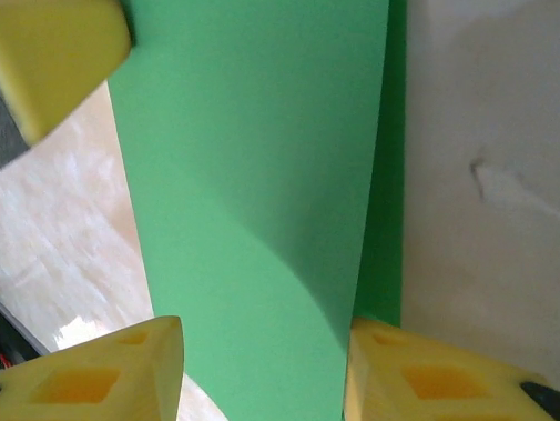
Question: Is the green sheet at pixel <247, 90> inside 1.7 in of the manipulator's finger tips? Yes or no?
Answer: No.

